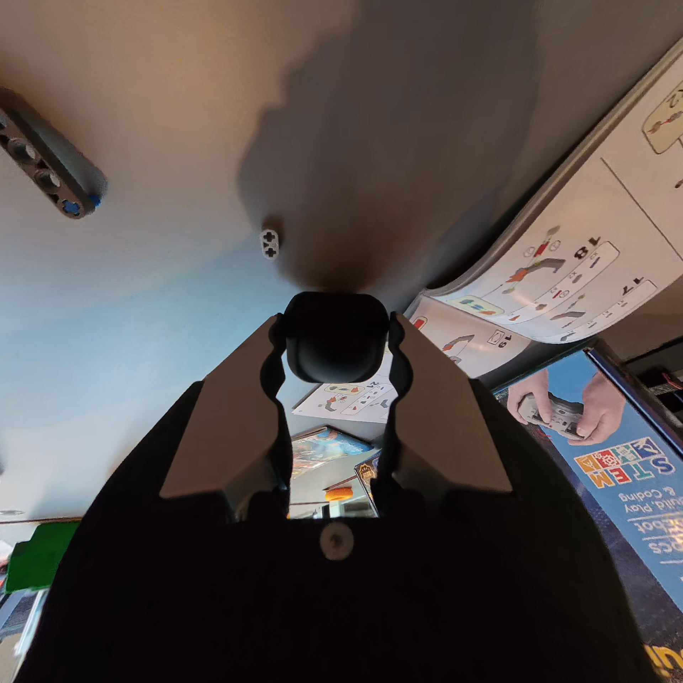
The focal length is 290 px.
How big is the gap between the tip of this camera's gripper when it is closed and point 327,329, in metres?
0.024

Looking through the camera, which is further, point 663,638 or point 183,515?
point 663,638

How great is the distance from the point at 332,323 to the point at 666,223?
6.53 inches

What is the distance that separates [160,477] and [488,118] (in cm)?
14.8

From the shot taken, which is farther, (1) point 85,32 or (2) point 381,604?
(1) point 85,32

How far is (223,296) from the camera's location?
0.152 metres

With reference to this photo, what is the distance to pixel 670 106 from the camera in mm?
101

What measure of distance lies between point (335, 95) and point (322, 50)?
0.011m

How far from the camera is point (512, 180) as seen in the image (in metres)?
0.121

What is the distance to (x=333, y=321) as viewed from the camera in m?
0.132

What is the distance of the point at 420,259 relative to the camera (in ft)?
0.491

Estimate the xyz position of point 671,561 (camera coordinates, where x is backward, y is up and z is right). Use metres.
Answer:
(-0.188, -0.145, 0.217)

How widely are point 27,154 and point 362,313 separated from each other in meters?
0.124

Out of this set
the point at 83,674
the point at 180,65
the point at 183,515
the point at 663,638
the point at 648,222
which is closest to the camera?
the point at 83,674

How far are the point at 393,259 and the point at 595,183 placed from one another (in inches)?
3.30

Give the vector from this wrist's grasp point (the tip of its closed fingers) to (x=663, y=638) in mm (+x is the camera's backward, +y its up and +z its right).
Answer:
(-42, -216, 222)

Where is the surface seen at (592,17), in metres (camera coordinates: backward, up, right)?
(-0.083, 0.094, 0.073)

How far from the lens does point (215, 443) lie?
72 millimetres

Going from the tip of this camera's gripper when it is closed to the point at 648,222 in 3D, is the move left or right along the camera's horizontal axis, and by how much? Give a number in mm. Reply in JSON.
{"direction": "right", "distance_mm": 144}

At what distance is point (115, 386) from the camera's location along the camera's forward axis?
20.6 centimetres

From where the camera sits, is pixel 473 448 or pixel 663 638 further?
pixel 663 638

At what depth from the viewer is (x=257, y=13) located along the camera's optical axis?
0.075m

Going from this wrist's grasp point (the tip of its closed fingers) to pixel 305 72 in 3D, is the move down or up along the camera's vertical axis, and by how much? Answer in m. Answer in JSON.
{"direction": "up", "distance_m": 0.067}

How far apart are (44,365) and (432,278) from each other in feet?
0.790

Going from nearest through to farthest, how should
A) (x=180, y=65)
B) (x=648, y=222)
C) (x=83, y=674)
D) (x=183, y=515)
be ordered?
(x=83, y=674) < (x=183, y=515) < (x=180, y=65) < (x=648, y=222)

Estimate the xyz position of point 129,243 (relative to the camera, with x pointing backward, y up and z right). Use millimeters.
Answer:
(-121, 41, -90)

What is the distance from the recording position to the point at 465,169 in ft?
0.375
